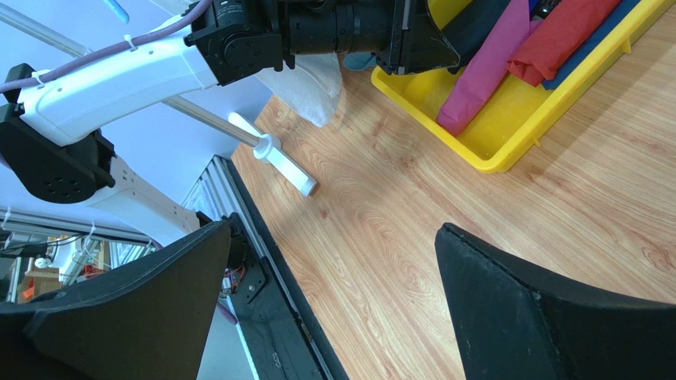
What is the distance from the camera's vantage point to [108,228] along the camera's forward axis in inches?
35.52

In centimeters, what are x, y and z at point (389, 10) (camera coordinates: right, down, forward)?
(5.2, -18.2, 35.7)

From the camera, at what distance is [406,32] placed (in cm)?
36.6

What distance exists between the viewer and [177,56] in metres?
0.321

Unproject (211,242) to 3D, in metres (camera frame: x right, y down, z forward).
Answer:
(-0.047, 0.019, 0.130)

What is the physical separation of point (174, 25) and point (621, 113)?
1.495 feet

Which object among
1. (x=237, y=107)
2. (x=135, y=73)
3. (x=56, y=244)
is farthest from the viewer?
(x=56, y=244)

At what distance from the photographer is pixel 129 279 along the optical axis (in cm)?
8.7

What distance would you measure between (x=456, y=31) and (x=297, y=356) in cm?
53.6

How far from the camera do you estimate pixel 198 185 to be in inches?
36.22

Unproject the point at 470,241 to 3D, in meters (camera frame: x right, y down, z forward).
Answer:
(0.043, 0.017, 0.116)

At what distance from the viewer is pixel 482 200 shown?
438 mm

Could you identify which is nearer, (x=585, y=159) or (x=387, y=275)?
(x=585, y=159)

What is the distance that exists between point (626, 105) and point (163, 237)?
2.010ft

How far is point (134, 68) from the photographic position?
1.053 feet

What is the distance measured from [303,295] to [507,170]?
0.367 metres

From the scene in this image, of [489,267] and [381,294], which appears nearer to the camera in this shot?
[489,267]

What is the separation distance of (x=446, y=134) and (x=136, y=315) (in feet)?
1.306

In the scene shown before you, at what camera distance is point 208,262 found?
0.127 meters

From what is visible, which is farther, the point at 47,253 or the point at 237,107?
the point at 47,253

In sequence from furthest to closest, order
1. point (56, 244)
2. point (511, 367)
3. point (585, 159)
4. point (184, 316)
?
point (56, 244), point (585, 159), point (184, 316), point (511, 367)

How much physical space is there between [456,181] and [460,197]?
23mm

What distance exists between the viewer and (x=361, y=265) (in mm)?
528
